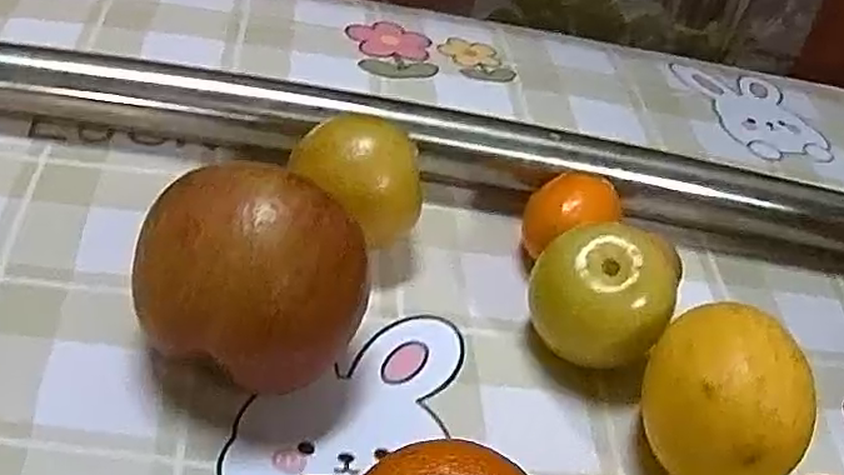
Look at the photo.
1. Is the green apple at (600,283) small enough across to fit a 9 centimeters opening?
Yes.
